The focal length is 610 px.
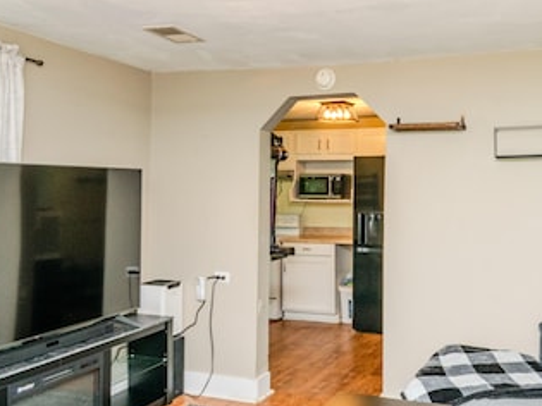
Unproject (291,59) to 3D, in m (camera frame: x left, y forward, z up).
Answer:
(-0.15, 4.28, 0.96)

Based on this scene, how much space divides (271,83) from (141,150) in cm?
113

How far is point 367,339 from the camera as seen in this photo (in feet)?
21.4

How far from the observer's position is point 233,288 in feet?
15.2

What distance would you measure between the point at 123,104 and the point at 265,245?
1.47 m

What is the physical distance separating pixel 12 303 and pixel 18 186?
605mm

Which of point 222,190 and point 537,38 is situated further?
point 222,190

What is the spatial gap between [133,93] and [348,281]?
3851mm

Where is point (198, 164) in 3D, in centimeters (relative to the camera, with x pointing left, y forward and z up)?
(55, 480, 29)

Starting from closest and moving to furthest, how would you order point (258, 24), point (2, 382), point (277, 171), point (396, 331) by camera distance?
point (2, 382), point (258, 24), point (396, 331), point (277, 171)

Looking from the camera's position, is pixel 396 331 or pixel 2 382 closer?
pixel 2 382

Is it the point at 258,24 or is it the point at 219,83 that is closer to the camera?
the point at 258,24

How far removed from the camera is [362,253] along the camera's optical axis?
267 inches

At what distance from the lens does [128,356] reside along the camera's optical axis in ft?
13.8

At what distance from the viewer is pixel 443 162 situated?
4074mm

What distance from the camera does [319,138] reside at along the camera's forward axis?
7.80 m

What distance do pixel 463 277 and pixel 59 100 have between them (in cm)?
285

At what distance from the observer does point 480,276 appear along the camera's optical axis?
392cm

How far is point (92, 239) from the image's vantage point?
380 centimetres

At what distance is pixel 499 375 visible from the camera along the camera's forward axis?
3141mm

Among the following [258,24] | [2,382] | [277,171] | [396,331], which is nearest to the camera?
[2,382]

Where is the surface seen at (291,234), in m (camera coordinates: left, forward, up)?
(-0.28, 8.15, -0.43)

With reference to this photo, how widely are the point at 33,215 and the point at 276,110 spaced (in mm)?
1939
